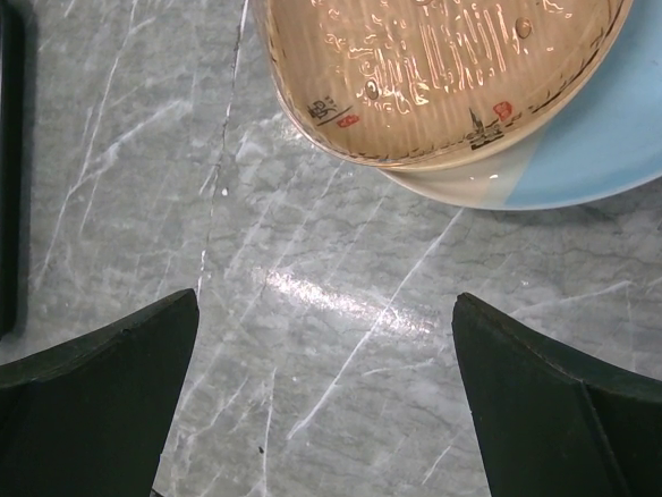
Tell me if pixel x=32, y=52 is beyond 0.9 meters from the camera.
Nope
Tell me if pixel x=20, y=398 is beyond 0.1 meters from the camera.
Nope
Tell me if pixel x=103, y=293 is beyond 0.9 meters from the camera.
Nope
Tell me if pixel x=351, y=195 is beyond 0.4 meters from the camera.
Nope
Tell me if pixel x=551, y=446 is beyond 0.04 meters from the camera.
Yep
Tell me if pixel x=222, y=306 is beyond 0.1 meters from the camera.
Yep
